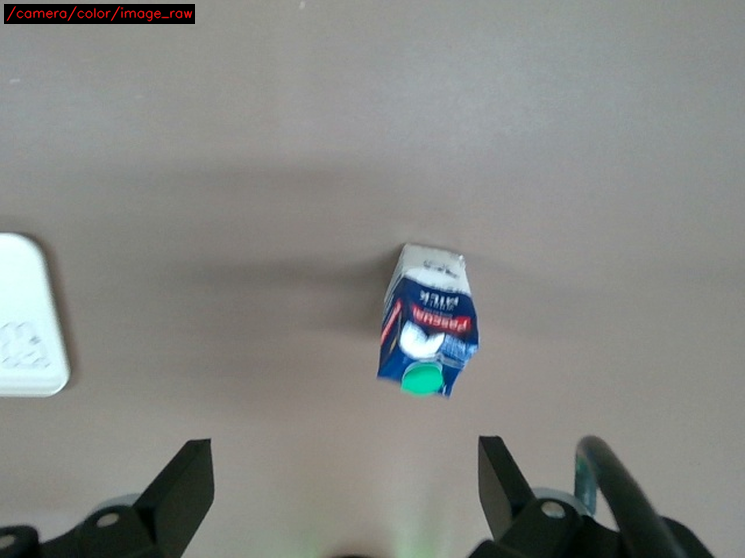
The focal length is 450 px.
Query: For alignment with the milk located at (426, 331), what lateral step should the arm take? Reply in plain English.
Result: The horizontal offset in the image from the tool tip to the milk located at (426, 331) is 5.4 cm right.
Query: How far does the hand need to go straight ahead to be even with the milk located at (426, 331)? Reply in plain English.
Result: To be level with the milk located at (426, 331), the gripper must still advance 20.0 cm.
